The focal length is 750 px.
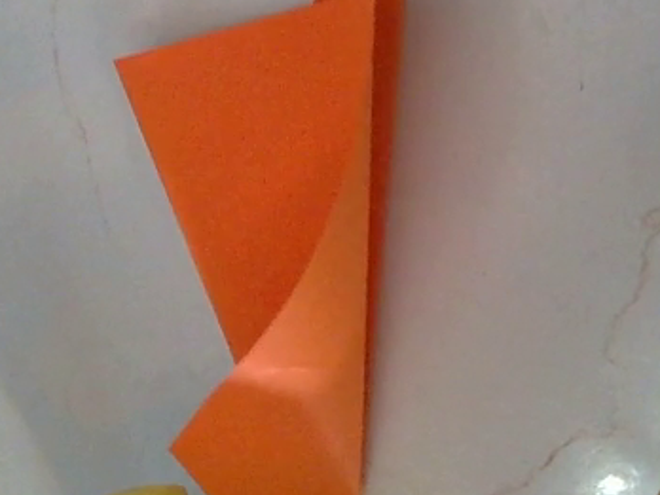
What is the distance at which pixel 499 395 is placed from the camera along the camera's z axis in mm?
151

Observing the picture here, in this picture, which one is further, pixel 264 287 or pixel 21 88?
pixel 21 88

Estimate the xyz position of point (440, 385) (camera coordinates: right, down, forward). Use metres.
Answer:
(0.025, 0.030, 0.162)

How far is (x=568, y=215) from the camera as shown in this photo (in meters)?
0.12

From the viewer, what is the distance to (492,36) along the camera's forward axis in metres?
0.12

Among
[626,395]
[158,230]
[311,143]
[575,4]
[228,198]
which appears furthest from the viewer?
[158,230]

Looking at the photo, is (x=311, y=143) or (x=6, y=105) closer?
(x=311, y=143)

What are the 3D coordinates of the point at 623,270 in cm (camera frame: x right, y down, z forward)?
(4.9, 0.4, 12.1)

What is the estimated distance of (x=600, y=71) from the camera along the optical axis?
110mm

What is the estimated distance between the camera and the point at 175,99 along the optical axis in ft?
0.56

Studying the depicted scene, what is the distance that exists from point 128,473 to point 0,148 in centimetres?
13.3

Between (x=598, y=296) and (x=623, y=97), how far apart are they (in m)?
0.04

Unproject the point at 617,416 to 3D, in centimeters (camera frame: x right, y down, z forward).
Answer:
(5.3, 3.1, 13.3)

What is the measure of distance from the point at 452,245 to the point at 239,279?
2.35 inches

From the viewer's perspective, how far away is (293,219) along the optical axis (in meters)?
0.16

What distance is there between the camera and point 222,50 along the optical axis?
0.16 meters

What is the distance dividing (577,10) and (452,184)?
1.58 inches

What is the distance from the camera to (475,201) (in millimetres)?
136

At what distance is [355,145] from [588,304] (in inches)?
2.06

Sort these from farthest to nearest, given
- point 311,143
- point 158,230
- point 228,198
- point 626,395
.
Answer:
point 158,230, point 228,198, point 311,143, point 626,395

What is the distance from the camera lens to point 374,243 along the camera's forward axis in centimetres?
15.8

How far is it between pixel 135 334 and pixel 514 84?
167mm

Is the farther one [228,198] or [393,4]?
[228,198]
